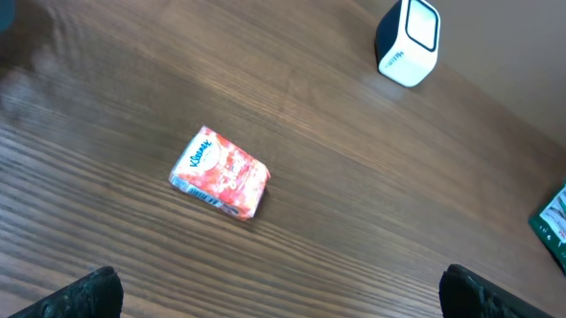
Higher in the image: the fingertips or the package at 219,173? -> the package at 219,173
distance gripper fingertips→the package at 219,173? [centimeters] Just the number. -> 16.4
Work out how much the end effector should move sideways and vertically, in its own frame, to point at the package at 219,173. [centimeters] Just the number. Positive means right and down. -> [-5.0, 3.7]
